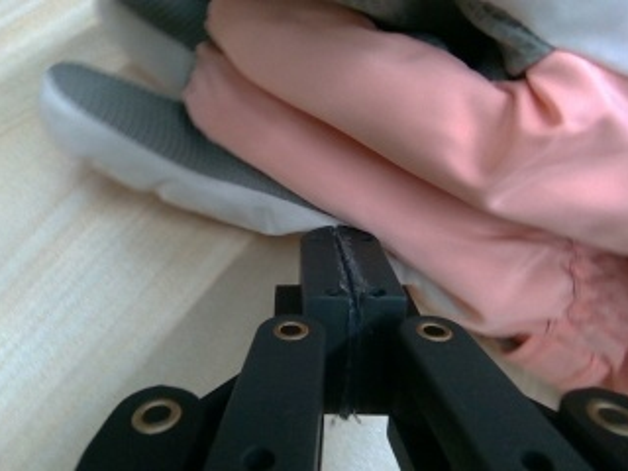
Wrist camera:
The glove at <470, 156> is how far from the camera? In centimetres, please. Round it. 9
Give an estimate of the distance between the surface at <36, 150> and the surface at <599, 173>. In centimetres, please. Round it. 15
If I'm looking through this camera, how far away is the surface at <38, 267>? In centimetres, please. Round it. 11
Any idea how far the glove at <470, 156> is from the surface at <318, 366>? In centimetres, please. Round it. 6
How far do you reckon the surface at <189, 112> is from the surface at <422, 428>? In centimetres, please. Round it. 9
the depth at the surface at <318, 366>? In centimetres, please. Round it. 6
